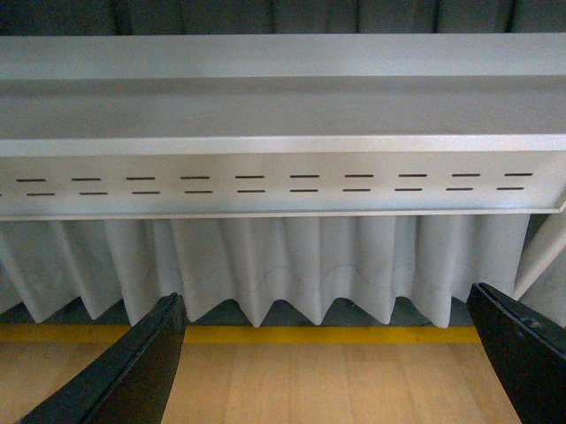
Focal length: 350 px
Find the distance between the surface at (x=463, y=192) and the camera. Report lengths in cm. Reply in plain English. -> 62.5 centimeters, roughly.
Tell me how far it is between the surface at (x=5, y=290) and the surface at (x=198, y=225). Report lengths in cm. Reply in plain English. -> Straight line: 38.3 centimeters.
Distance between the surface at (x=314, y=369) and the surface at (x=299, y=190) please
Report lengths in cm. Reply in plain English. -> Looks like 37.0 centimeters.
